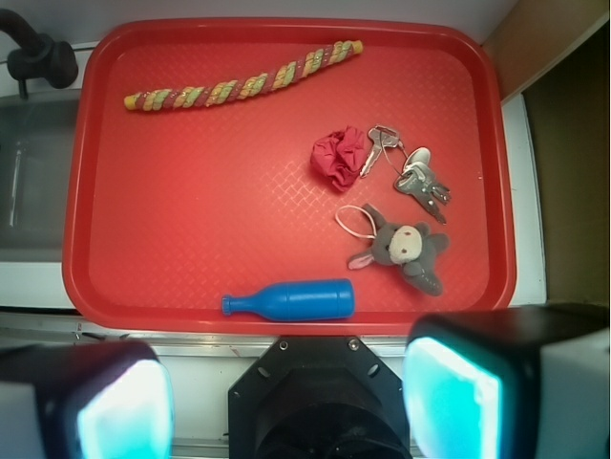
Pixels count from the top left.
[INFO] Euclidean the point at (563, 264)–the point at (64, 233) (centimetres): 47
[INFO] real distance the point at (298, 140) to the point at (279, 445) (centimetres): 25
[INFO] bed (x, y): Can't see any bed.
[INFO] tray (x, y): (286, 192)
